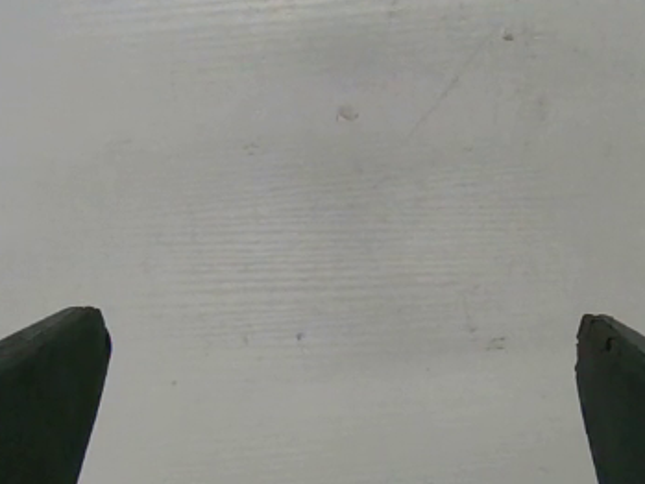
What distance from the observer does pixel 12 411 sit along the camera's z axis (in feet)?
0.369

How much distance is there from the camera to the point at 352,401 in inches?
14.21

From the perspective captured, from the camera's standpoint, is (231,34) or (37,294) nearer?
(231,34)

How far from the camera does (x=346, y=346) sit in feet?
1.159

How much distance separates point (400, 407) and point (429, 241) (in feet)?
0.259

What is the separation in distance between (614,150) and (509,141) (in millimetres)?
45

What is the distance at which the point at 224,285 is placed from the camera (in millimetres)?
347

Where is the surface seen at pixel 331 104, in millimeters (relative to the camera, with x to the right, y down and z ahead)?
(4, -56, 325)

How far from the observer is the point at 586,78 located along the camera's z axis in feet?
1.047

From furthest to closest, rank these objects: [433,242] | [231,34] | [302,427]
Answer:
[302,427] > [433,242] > [231,34]

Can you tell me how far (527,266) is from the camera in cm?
34.2

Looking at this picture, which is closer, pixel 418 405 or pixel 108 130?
pixel 108 130

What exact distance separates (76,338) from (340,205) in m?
0.209

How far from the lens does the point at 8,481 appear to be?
0.367 feet

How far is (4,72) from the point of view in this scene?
325mm

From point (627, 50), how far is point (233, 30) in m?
0.158

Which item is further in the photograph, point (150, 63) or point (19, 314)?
point (19, 314)

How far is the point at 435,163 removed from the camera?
0.330 metres

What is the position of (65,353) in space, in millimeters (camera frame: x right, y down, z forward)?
(-41, 18, 131)

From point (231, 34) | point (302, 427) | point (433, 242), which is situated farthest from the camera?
point (302, 427)

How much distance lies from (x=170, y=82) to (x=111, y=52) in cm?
2.6

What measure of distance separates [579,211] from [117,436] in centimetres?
22.8

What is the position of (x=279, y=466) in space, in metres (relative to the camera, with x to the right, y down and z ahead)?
(-0.019, 0.103, 0.371)
